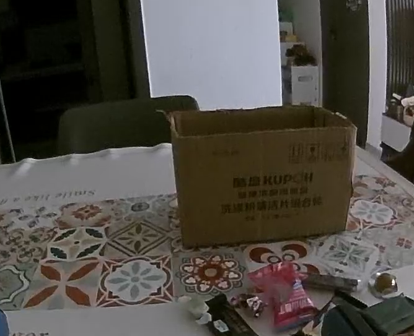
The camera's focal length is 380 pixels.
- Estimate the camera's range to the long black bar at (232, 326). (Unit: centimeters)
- It's about 34.0cm away.
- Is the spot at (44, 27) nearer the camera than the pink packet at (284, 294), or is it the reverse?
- Going with the pink packet at (284, 294).
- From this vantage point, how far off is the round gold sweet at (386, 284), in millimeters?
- About 376mm from the camera.
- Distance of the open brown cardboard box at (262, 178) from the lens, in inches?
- Approximately 18.0in.
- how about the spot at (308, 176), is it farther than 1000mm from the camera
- No.
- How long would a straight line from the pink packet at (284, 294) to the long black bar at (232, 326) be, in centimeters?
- Just about 6.1cm.
